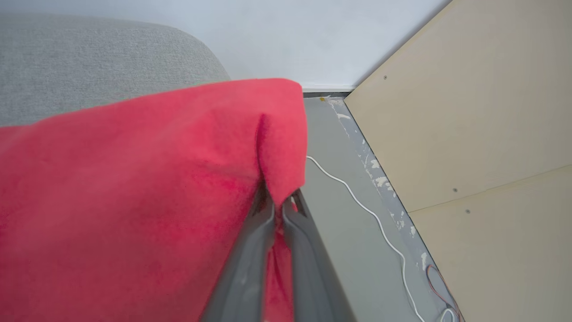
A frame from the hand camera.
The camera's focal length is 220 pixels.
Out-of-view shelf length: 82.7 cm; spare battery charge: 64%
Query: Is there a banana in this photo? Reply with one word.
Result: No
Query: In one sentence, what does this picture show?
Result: A dark gripper pinches a piece of red fabric beside a grey rounded surface, with a white cable on the grey floor and beige panels to the right.
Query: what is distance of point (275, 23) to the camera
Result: 51.2 centimeters
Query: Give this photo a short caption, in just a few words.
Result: Gripper holding up red fabric
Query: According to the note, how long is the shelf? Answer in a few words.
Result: 82.7 cm
